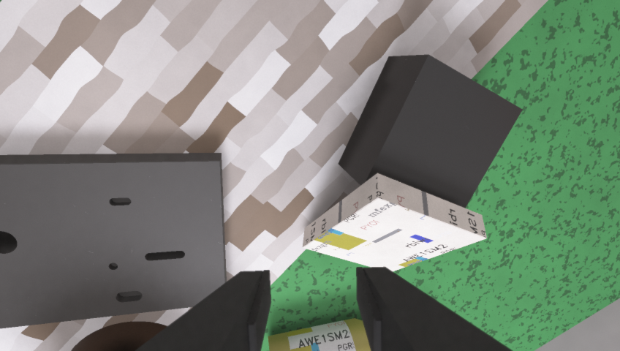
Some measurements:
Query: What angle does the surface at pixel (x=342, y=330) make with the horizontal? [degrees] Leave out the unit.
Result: 90
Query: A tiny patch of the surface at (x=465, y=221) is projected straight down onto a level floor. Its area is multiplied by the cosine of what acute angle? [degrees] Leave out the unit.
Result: 49
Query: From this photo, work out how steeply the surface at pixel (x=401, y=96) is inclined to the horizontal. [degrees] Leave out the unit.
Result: 90
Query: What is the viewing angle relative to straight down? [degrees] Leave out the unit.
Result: 23
